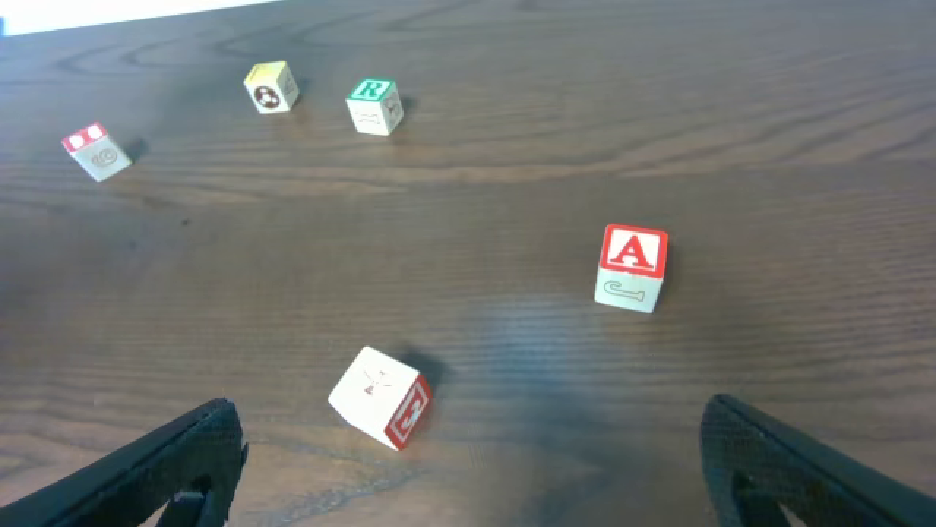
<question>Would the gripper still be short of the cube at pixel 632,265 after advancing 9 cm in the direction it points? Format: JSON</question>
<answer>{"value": true}</answer>
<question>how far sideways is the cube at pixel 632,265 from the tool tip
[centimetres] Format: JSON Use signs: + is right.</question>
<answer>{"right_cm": 8}</answer>
